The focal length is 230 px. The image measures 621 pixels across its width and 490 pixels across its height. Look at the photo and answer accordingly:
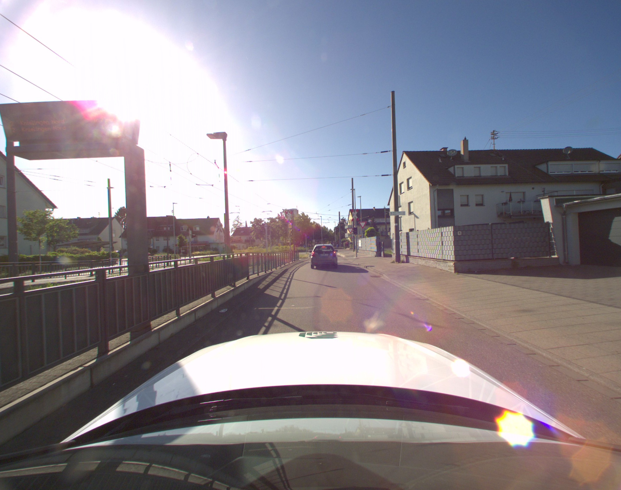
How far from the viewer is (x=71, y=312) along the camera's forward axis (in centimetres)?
237

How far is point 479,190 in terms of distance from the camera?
2217 cm

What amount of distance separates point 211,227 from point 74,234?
31475 mm

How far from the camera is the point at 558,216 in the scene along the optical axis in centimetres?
973

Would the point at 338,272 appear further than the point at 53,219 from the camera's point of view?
No

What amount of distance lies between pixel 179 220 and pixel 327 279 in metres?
74.7

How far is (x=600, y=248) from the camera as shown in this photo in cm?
880

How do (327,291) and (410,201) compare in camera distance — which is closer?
(327,291)

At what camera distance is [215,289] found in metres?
5.71

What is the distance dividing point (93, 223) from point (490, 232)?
93.2 meters

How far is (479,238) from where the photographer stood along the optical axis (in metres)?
9.61

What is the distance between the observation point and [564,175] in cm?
2288

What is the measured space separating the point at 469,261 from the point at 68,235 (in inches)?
3268

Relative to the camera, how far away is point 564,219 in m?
9.64

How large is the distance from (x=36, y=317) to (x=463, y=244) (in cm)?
1138

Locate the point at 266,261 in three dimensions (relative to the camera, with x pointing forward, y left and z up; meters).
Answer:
(11.19, 2.35, -0.86)

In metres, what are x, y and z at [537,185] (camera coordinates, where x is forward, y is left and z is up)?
(22.50, -21.50, 5.53)

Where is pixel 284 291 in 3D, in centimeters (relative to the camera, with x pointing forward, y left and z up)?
(759, 98, -154)

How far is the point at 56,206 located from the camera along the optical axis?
84.7 feet

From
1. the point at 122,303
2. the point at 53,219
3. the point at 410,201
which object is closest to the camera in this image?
the point at 122,303

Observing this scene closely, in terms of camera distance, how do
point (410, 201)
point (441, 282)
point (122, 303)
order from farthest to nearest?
1. point (410, 201)
2. point (441, 282)
3. point (122, 303)

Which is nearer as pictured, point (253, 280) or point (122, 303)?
point (122, 303)

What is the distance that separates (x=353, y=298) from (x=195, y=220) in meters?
75.0
